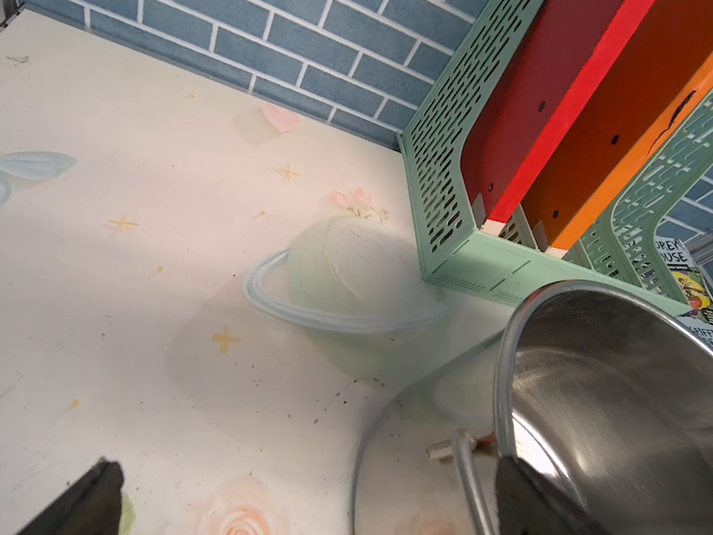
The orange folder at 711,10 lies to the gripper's right.
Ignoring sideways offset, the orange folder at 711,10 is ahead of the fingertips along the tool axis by 0.254 m.
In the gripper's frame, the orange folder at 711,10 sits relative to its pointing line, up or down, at 0.104 m up.
